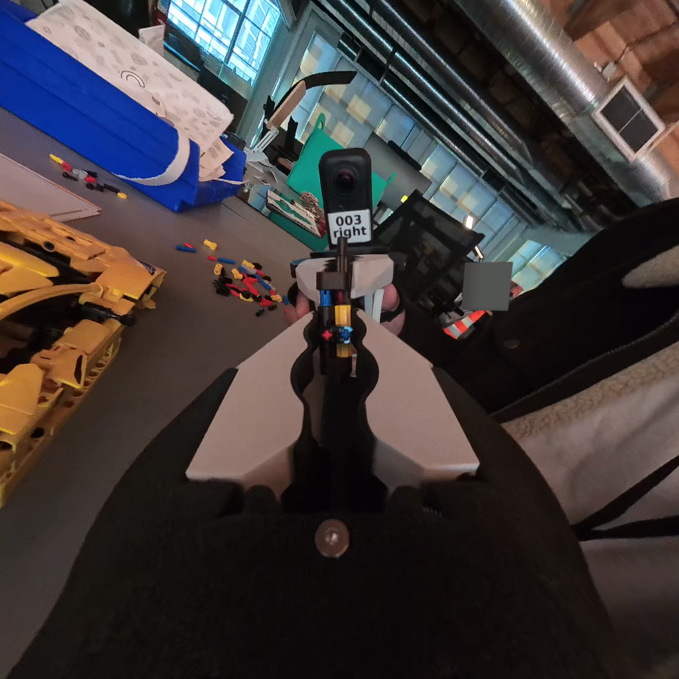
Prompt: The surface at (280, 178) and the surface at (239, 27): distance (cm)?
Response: About 601.9cm.

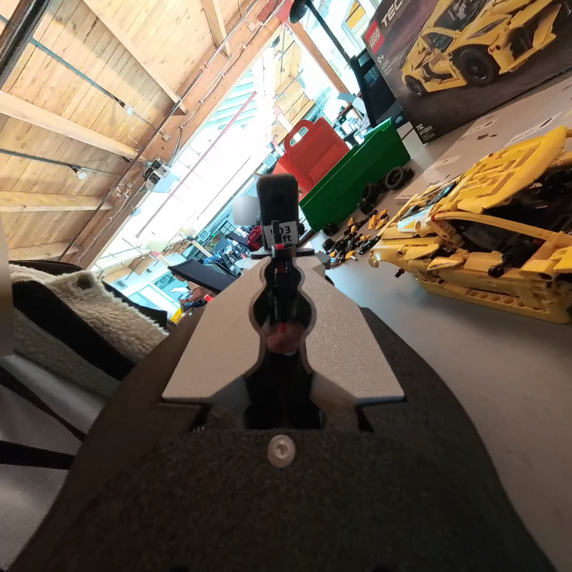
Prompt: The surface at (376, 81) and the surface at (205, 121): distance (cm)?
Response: About 435.6cm.

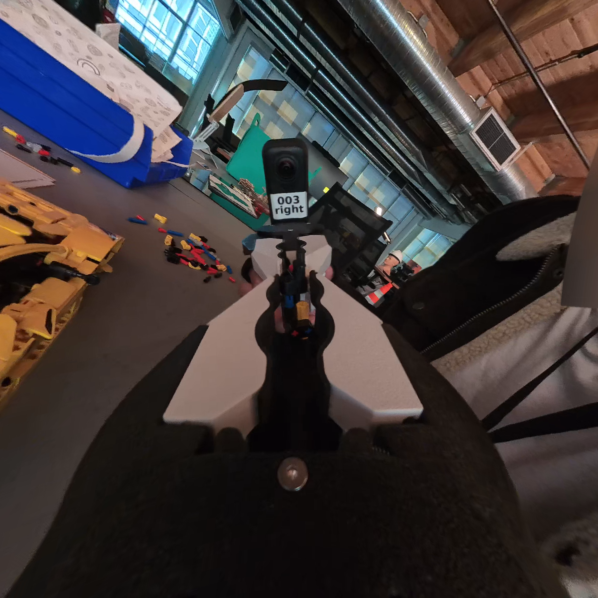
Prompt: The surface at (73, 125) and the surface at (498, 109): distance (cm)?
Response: About 500.8cm.

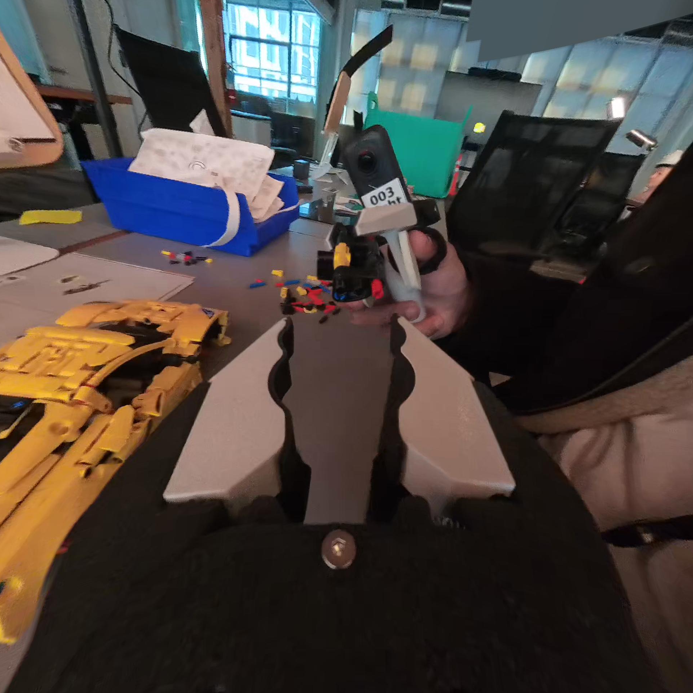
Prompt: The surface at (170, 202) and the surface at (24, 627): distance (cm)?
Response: About 51.3cm.

